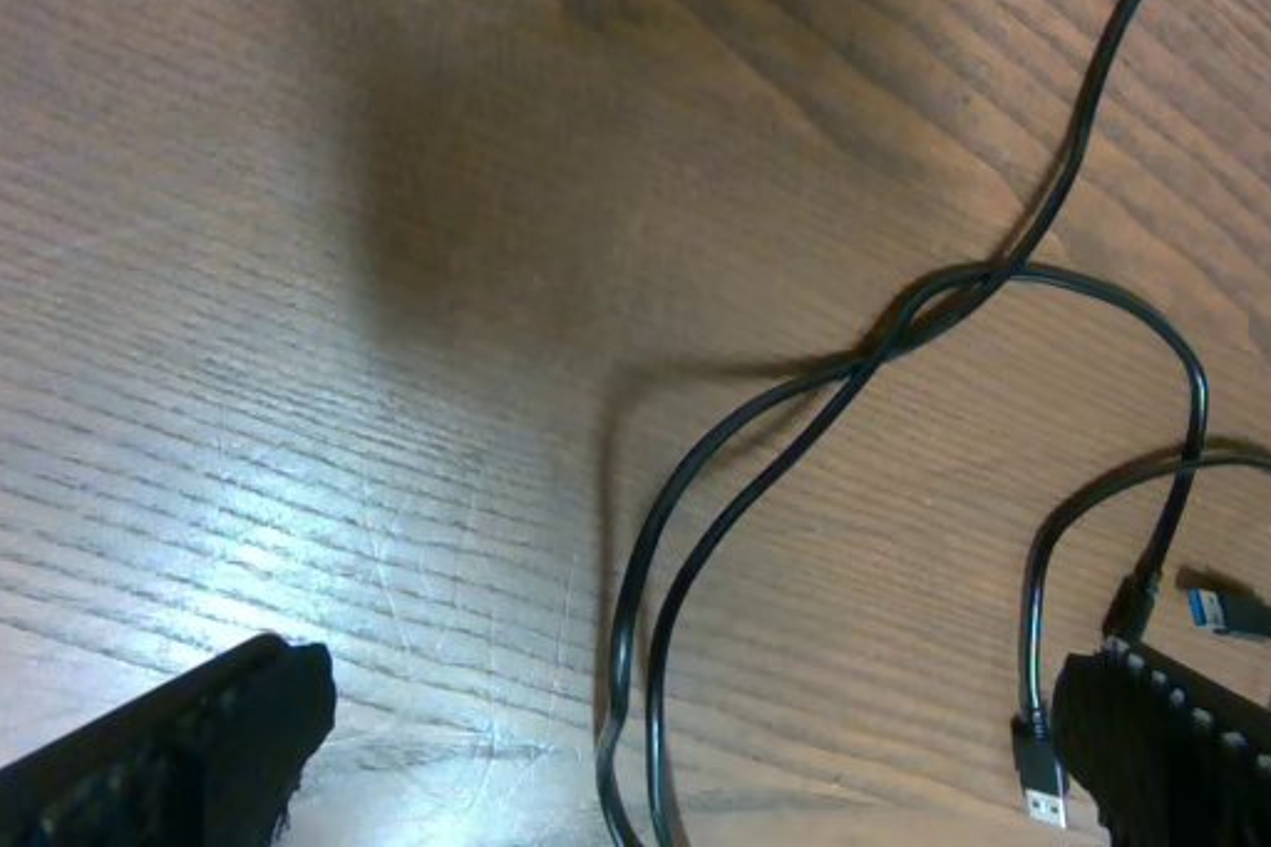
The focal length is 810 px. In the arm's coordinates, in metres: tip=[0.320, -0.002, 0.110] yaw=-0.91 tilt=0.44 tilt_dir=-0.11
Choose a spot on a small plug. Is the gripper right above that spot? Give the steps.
Small plug: pixel (1043, 781)
Spot straight below the gripper: (550, 465)
Error right in the image ≈ 0.160 m
Error up in the image ≈ -0.117 m
Image right, in the arm's axes = (cos(yaw), sin(yaw)) = (cos(-0.91), sin(-0.91)) = (0.614, -0.790)
Image up, in the arm's axes = (-sin(yaw), cos(yaw)) = (0.790, 0.614)
Move = error right × image right + error up × image up = 0.160 × (0.614, -0.790) + (-0.117) × (0.790, 0.614) = (0.006, -0.198) m
Goal = tip + move = (0.320, -0.002) + (0.006, -0.198) = (0.326, -0.200) m
Distance to move = √(0.006² + (-0.198)²) = 0.198 m
Lined up (within 0.02 m)? 0.198 ≥ 0.02, so no
